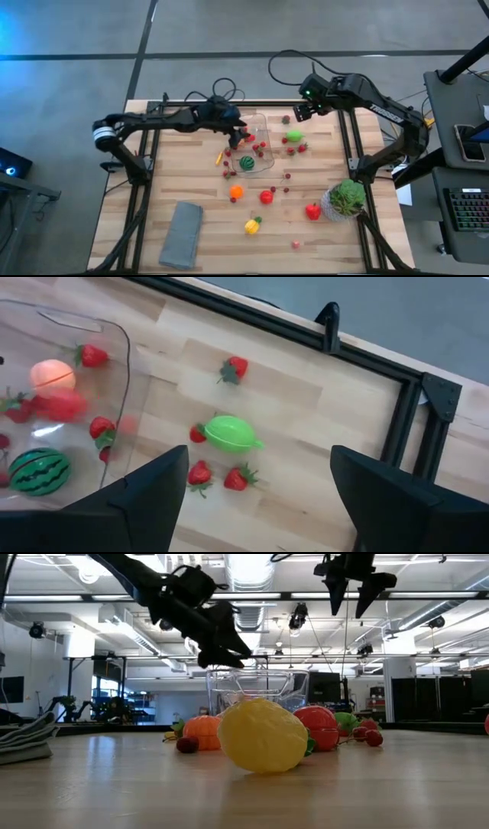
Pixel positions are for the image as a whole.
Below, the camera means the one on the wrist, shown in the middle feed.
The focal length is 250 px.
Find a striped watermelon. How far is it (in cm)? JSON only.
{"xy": [38, 470], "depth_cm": 29.9}
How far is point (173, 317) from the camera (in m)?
0.387
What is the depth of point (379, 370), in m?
0.380
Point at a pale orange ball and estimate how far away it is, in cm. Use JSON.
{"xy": [51, 374], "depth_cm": 32.4}
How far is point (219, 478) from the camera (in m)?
0.364
